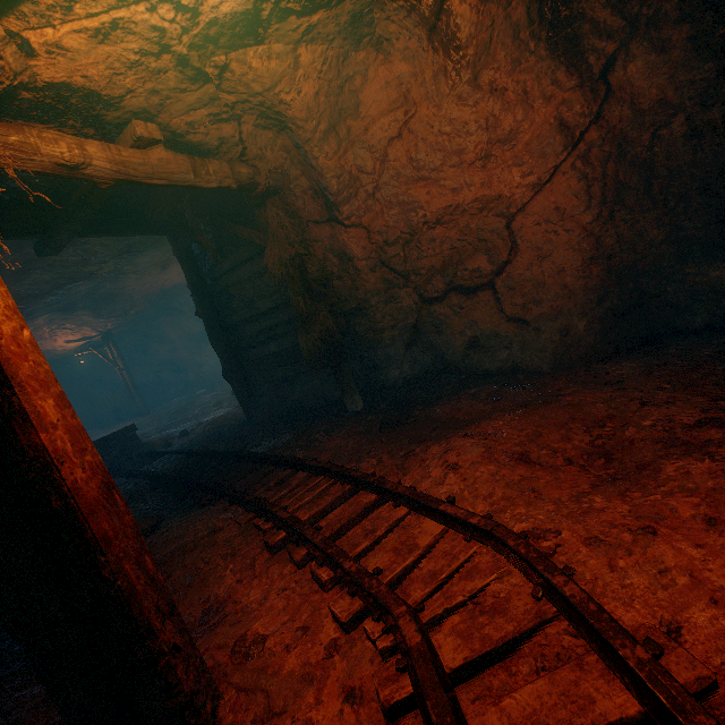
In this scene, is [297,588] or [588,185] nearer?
[297,588]

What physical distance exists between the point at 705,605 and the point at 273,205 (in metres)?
6.14

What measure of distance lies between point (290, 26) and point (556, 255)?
3846 mm

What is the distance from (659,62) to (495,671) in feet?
18.1

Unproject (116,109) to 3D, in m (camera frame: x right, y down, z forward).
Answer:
(-2.64, -2.71, 3.88)

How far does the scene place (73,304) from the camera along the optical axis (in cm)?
1258

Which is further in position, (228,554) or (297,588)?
(228,554)

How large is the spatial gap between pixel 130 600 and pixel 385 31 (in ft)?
18.7

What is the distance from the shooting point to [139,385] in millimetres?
23078

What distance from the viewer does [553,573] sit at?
171cm

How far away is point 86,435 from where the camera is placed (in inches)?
63.7

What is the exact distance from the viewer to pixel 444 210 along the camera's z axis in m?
4.98

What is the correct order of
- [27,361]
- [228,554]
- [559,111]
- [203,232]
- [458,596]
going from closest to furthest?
1. [27,361]
2. [458,596]
3. [228,554]
4. [559,111]
5. [203,232]

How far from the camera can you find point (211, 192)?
21.2 ft

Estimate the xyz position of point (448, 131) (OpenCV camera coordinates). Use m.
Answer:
(1.06, -2.86, 4.50)

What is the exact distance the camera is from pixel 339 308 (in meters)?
6.09

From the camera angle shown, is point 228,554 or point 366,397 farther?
point 366,397

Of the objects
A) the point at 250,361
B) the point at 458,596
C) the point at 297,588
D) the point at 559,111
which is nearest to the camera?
the point at 458,596

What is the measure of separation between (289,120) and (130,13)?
1.96 meters

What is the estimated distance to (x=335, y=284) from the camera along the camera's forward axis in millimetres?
6207

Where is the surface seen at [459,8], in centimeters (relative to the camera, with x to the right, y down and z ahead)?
(100, -364, 372)

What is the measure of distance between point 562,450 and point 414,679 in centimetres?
195

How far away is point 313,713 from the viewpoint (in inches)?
67.2
